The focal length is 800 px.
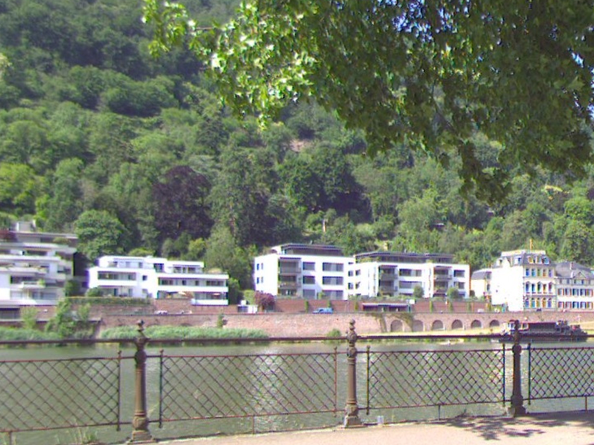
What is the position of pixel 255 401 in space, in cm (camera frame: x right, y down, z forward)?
(-48, 206, 978)

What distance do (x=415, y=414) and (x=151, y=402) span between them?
331 centimetres

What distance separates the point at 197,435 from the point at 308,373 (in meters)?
1.53

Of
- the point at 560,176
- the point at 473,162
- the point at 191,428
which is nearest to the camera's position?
the point at 191,428

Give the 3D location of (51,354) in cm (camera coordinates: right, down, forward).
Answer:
(-250, 135, 900)

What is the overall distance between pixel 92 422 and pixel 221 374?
1.42 meters

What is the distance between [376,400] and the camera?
1014cm

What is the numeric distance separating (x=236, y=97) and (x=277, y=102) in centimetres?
80

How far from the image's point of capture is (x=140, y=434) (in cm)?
920

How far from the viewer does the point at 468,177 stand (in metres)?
10.5

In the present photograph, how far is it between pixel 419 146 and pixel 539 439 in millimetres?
3453

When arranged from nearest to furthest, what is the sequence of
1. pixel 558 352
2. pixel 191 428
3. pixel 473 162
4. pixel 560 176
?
pixel 191 428, pixel 473 162, pixel 558 352, pixel 560 176

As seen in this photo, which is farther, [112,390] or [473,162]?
[473,162]

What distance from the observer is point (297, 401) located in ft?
32.3

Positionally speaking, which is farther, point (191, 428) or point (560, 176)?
point (560, 176)

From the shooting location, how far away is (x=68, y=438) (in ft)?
29.9

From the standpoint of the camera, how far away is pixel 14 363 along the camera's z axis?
888 centimetres

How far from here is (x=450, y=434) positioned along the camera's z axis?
8.74 metres

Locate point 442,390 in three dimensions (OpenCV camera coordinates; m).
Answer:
(1.91, 2.14, 10.45)

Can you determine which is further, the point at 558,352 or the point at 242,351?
the point at 558,352

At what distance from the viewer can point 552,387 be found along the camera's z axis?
1097 centimetres

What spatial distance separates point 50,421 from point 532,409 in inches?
236

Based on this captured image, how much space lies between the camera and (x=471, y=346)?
10.7 m
